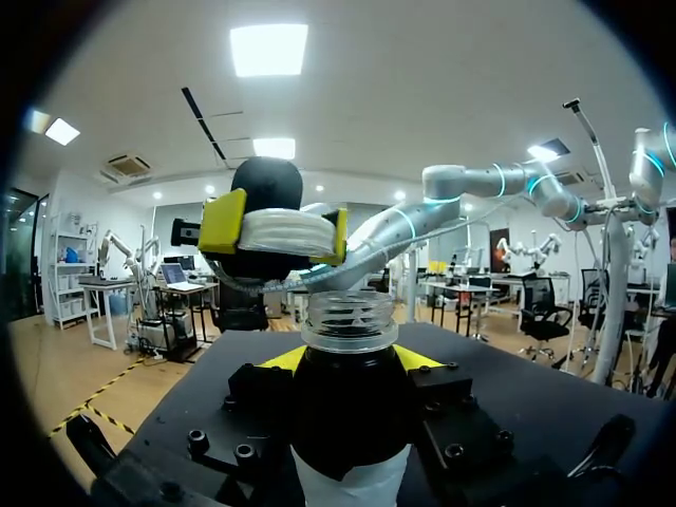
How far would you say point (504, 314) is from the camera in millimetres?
3729

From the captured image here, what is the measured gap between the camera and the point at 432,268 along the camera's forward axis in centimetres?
454.1

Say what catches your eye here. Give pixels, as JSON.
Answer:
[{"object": "cap", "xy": [282, 229]}]

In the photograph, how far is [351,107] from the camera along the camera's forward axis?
72.09 inches

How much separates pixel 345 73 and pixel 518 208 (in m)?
5.410

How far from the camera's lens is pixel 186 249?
4.047 metres

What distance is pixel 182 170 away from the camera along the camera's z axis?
2.724m

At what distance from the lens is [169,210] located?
396.8cm

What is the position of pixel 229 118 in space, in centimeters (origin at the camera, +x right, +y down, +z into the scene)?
(-118.8, -146.2, 178.7)

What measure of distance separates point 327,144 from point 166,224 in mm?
4172

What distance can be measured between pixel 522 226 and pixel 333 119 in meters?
5.179

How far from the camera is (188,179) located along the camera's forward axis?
2.923 meters

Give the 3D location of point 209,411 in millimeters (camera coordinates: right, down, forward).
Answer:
(-184, 211, 213)

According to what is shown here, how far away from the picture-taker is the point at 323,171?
131.28 inches

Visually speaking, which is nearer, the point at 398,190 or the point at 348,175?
the point at 348,175

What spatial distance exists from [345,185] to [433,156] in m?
1.607

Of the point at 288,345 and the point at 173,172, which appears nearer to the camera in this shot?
the point at 288,345
